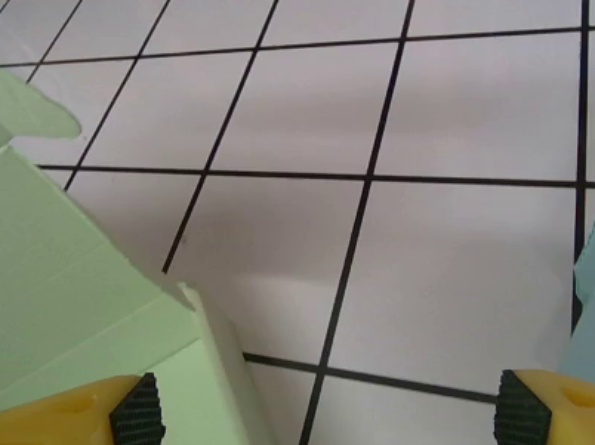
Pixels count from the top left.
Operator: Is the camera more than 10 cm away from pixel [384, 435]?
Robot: Yes.
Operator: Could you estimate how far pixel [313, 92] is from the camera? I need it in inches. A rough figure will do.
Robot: 14 in.
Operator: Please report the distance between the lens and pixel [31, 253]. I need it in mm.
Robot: 200 mm.
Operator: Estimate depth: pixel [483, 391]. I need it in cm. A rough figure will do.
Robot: 23 cm.
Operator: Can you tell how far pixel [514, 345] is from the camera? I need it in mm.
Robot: 232 mm.
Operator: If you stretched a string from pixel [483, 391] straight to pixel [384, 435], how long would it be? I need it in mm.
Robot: 42 mm.
